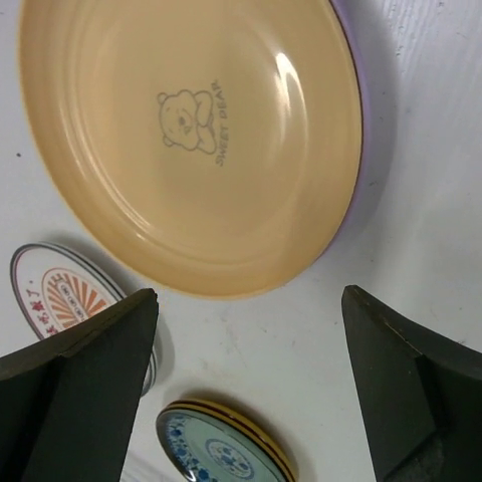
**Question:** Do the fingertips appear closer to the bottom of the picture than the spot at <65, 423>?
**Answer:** No.

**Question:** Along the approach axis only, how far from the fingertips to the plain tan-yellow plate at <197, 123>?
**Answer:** Approximately 11 centimeters.

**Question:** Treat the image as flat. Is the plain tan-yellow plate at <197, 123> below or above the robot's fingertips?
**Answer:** Above.

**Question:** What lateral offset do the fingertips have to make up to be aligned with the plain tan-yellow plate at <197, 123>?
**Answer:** Left by 3 centimeters.

